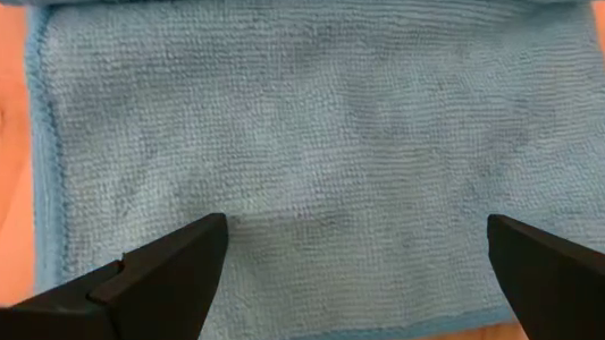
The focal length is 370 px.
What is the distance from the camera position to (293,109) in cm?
11.4

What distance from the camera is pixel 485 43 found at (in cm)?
12.8

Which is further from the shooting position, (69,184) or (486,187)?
(486,187)

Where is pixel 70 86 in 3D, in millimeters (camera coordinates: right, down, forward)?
(-62, -22, 101)

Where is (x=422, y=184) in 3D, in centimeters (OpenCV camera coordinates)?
(4.0, 0.5, 12.1)

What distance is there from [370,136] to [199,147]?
53 millimetres

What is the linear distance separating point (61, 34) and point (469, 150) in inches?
5.01

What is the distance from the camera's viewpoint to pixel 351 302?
0.110m

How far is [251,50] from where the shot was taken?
0.362 ft

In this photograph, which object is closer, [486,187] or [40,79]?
[40,79]

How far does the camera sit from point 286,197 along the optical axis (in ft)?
0.359

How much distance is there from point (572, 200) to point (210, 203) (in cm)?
12.5

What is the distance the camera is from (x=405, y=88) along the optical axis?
0.401ft

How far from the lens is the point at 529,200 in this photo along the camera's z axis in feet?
0.412

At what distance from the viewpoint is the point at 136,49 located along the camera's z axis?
0.103m

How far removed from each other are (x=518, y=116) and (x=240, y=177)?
0.100m

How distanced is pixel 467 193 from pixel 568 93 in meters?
0.057

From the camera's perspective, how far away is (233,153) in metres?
0.110

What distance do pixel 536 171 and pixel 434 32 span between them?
0.204 ft

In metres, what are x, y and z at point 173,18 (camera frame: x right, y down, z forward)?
(-0.036, -0.043, 0.105)
